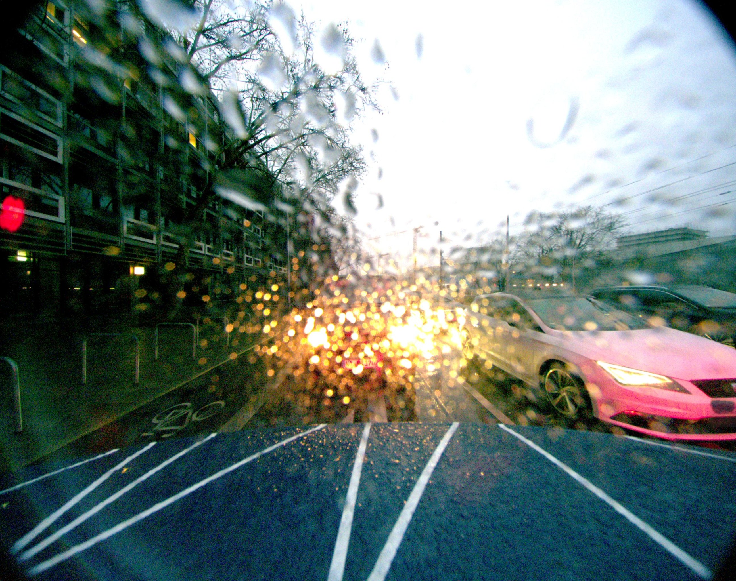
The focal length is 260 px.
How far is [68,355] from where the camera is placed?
6.74 meters

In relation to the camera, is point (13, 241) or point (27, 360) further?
point (13, 241)

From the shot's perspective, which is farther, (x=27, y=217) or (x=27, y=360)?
(x=27, y=217)

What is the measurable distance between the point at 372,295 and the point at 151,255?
1857cm

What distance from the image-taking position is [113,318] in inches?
564

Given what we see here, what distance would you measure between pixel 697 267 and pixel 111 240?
166 feet

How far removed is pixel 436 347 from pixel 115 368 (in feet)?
29.8

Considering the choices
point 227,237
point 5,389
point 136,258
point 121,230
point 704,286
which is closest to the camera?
point 5,389

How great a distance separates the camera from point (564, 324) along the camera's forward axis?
437 centimetres

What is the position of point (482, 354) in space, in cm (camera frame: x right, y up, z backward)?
(206, -111, -472)

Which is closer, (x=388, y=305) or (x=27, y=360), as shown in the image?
(x=388, y=305)

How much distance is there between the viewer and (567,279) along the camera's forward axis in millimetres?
64917

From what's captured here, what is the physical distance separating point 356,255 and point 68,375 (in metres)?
56.7

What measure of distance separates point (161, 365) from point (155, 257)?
1364 cm

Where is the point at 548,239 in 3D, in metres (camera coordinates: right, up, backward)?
(38.64, 11.64, -55.88)

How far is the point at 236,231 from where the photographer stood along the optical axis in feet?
86.9

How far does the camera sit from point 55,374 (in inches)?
209

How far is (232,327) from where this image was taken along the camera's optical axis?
12.0m

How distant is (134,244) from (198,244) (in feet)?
19.0

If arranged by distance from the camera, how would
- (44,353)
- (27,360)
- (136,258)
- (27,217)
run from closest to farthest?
(27,360) → (44,353) → (27,217) → (136,258)

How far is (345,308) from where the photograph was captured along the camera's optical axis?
18.1 feet

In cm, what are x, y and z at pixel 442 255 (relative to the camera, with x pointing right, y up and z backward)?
(1067, 560, -3782)

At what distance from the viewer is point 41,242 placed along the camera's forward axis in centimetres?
1015
